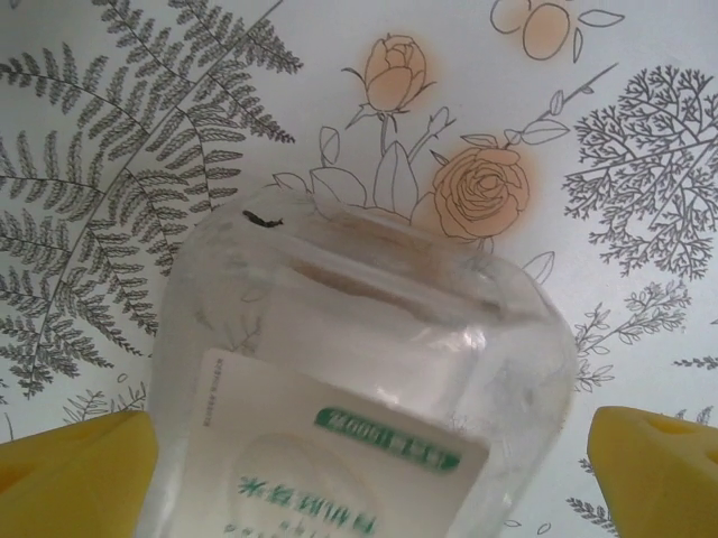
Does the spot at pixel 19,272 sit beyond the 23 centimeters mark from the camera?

no

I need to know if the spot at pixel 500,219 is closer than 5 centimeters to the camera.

no

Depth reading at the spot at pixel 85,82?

12.3 centimeters

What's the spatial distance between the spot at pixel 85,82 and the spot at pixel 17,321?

8.8 centimeters

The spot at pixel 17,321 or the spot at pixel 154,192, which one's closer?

the spot at pixel 154,192

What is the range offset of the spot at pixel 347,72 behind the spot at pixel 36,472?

4.9 centimeters

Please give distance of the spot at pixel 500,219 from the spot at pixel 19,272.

15.7 centimeters

